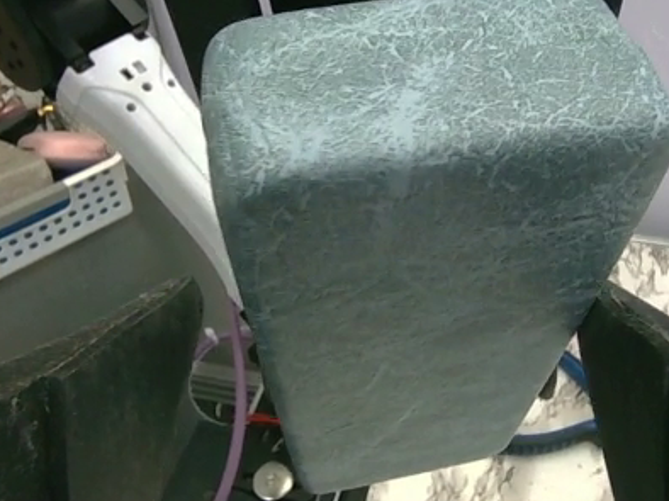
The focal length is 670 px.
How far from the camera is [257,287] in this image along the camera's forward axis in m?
0.097

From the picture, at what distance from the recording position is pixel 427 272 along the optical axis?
0.098 metres

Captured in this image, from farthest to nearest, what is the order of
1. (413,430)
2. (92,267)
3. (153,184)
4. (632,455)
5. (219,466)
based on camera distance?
(92,267), (219,466), (153,184), (413,430), (632,455)

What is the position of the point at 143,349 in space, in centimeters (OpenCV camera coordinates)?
(-3.3, 1.7, 12.3)

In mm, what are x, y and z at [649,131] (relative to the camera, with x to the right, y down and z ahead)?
(40, -15, 79)

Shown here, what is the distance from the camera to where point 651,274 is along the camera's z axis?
2.070ft

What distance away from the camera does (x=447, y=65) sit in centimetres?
8.4

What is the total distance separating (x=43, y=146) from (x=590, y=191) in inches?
27.31

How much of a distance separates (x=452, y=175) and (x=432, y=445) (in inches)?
4.34

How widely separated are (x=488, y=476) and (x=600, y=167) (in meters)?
0.470

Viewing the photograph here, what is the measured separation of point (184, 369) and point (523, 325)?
70 mm

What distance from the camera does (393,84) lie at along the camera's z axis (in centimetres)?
8.3

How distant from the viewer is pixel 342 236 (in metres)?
0.088

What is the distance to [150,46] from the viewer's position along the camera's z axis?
0.447 m

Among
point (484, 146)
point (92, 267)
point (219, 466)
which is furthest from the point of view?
point (92, 267)

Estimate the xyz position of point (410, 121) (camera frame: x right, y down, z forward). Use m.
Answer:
(0.009, -0.016, 0.079)

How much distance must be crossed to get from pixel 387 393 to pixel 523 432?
1.423 ft

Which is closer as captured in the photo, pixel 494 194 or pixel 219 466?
pixel 494 194

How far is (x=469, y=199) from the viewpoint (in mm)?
84

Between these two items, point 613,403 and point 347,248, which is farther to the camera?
point 613,403

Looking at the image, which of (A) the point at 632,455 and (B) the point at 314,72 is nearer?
(B) the point at 314,72

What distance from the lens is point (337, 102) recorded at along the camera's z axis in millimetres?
82

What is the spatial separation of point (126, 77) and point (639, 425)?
15.96 inches
